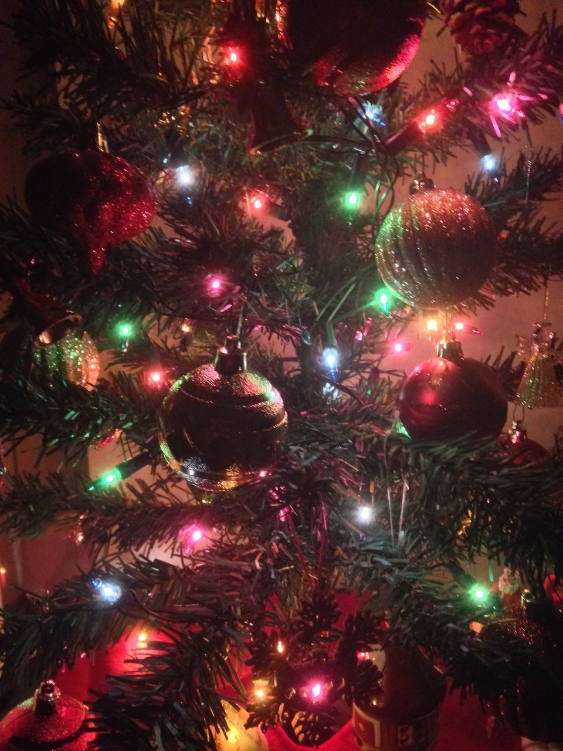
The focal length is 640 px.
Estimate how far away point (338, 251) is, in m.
0.42
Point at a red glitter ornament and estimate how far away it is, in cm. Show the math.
Location: (90, 200)
Opposite edges: (26, 180), (152, 217)
Apparent size = sqrt((152 - 26)^2 + (217 - 180)^2) = 131 px
Physical size ≈ 5.9 cm
Depth = focal length * physical size / apparent size = 640 * 5.9 / 131 = 28.8 cm
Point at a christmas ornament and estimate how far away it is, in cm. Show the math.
Location: (222, 422)
Opposite edges: (206, 490), (237, 338)
Apparent size = sqrt((237 - 206)^2 + (490 - 338)^2) = 155 px
Physical size ≈ 7.3 cm
Depth = focal length * physical size / apparent size = 640 * 7.3 / 155 = 30.1 cm
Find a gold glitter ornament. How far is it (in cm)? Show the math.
Location: (436, 249)
Opposite edges: (389, 287), (483, 209)
Apparent size = sqrt((483 - 389)^2 + (287 - 209)^2) = 122 px
Physical size ≈ 6.2 cm
Depth = focal length * physical size / apparent size = 640 * 6.2 / 122 = 32.5 cm
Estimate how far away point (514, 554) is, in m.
0.29
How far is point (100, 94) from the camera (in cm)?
32.3
